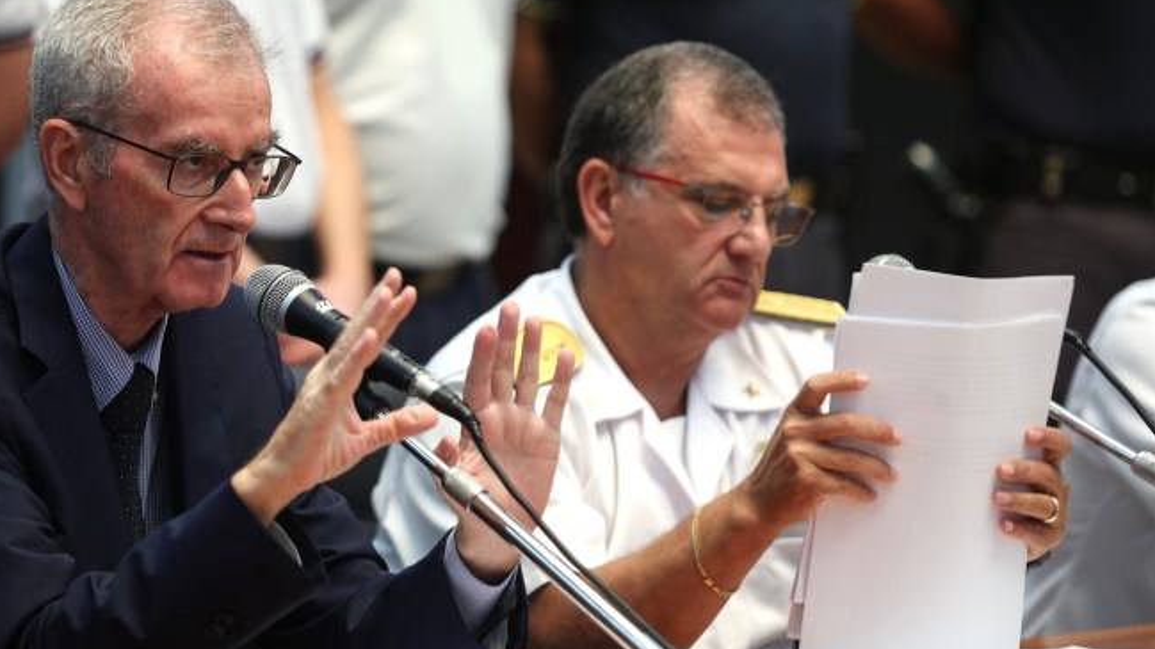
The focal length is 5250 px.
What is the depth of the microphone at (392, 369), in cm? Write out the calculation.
Opposite edges: (261, 266), (474, 429)
Physical size across the line of sight ≈ 22.9 cm
Size in pixels = √((474 − 261)² + (429 − 266)²) = 268 px
Depth = focal length × physical size / size in pixels = 5250 × 22.9 / 268 = 448.6 cm
